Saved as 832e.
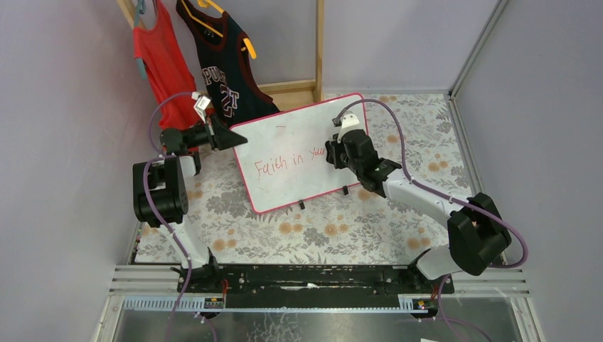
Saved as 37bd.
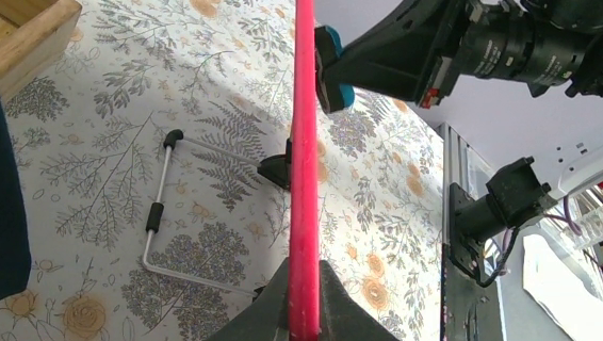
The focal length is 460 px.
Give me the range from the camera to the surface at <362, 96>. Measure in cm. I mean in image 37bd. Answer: Approximately 78.9 cm.
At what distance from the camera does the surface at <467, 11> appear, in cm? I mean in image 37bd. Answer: Approximately 33.2 cm.
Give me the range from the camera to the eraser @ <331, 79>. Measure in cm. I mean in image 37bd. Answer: Approximately 38.8 cm.
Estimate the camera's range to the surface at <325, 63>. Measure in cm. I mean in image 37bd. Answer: Approximately 38.2 cm.
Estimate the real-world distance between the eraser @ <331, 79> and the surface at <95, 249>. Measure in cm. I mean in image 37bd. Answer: Approximately 22.8 cm.
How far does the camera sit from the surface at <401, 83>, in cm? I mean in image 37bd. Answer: Approximately 38.7 cm.
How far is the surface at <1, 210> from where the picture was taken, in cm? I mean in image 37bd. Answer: Approximately 17.0 cm.
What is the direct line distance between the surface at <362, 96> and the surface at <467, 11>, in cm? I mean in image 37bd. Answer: Approximately 45.7 cm.
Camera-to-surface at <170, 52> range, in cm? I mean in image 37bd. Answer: Approximately 53.1 cm.
